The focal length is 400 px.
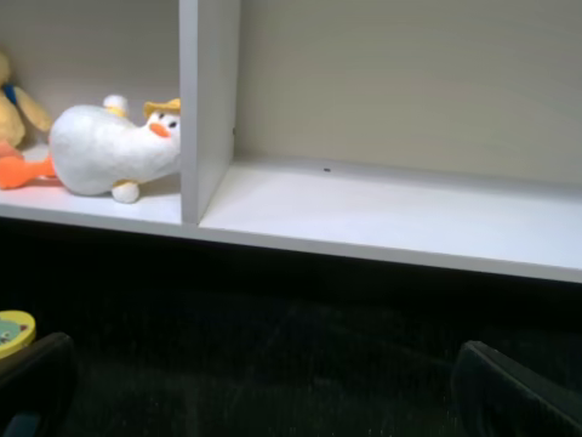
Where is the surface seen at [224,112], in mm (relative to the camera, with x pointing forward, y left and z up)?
(372, 63, 100)

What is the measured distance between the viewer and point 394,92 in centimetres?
43.0

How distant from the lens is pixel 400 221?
0.355 m

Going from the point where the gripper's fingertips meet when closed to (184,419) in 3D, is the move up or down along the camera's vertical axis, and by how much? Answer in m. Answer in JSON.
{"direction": "down", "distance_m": 0.106}

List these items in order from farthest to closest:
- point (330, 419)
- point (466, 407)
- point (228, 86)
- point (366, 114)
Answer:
point (366, 114) → point (228, 86) → point (330, 419) → point (466, 407)

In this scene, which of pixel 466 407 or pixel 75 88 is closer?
pixel 466 407

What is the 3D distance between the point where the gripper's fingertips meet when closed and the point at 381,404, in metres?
0.232

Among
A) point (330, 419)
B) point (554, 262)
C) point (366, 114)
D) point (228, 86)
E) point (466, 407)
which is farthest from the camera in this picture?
point (366, 114)

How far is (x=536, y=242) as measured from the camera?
34.7 cm

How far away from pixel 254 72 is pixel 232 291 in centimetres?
23.2

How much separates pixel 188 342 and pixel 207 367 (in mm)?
31

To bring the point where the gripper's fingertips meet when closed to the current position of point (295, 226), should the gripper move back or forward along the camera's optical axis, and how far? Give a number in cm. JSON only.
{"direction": "forward", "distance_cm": 22.8}

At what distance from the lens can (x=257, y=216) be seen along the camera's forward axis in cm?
33.5

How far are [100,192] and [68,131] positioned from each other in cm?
5.5

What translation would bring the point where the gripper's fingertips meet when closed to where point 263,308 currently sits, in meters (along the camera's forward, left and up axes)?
(0.274, 0.020, -0.054)

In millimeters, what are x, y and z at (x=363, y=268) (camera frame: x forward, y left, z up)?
(445, -79, -56)

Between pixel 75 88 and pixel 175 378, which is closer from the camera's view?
pixel 175 378

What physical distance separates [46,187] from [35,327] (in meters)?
0.120

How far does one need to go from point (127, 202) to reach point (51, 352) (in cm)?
25.9

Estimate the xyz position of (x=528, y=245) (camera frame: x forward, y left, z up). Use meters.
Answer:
(0.341, -0.196, -0.023)

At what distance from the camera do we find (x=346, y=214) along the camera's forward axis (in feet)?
1.167

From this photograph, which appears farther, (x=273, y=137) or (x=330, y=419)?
(x=273, y=137)

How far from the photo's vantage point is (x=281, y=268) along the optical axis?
43.2 cm

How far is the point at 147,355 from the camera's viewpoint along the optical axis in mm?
309

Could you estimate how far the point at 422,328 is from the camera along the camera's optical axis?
370 millimetres

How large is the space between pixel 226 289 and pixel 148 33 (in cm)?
26.9

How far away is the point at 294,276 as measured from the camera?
42.3 cm
